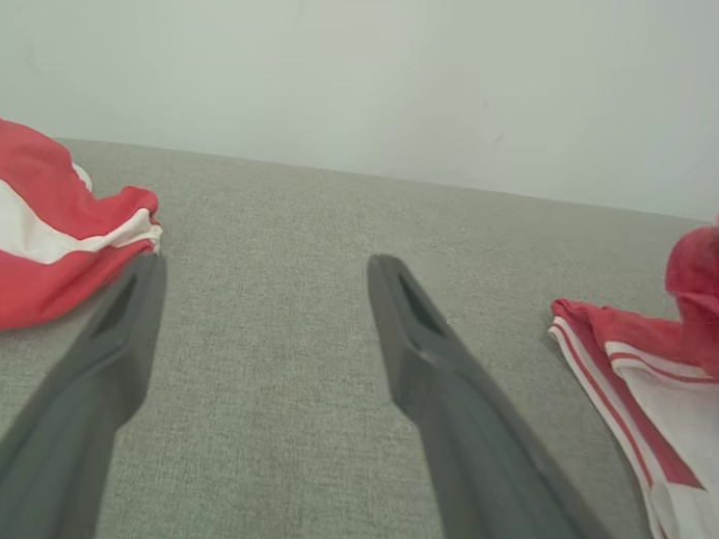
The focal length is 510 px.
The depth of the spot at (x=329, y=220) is 0.365 m.
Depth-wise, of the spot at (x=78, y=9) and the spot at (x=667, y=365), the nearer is the spot at (x=667, y=365).
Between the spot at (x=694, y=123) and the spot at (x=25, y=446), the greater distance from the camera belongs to the spot at (x=694, y=123).
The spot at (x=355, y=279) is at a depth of 0.308 m.
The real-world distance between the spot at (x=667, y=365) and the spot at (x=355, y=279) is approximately 0.163 m.
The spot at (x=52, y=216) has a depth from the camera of 0.255 m.
